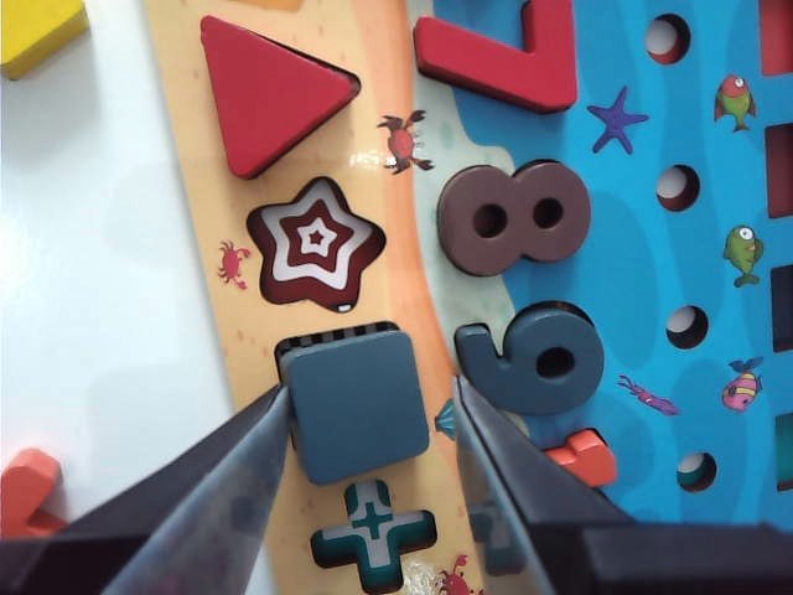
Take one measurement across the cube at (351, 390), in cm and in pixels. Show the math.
True size ≈ 3.6 cm
Opposite edges: (339, 329), (367, 471)
Size in the image = √((367 - 339)² + (471 - 329)²) = 145 px
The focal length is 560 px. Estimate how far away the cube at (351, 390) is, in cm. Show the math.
Depth = focal length · true size / size in the image = 560 · 3.6 / 145 = 13.9 cm
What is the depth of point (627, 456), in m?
0.16
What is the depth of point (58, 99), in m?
0.13
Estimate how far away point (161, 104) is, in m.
0.14
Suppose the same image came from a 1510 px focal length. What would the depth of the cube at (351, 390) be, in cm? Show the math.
Depth = focal length · true size / size in the image = 1510 · 3.6 / 145 = 37.5 cm
